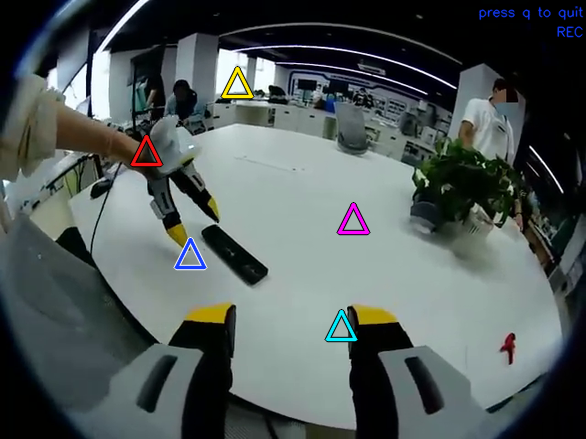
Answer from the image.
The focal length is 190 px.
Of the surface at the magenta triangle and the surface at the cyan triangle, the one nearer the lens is the surface at the cyan triangle.
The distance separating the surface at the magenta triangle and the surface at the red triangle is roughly 44.6 cm.
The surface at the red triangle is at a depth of 20.9 cm.
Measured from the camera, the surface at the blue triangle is 31.4 cm away.
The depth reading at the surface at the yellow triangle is 422.0 cm.
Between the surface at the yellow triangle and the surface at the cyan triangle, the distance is 583.7 cm.
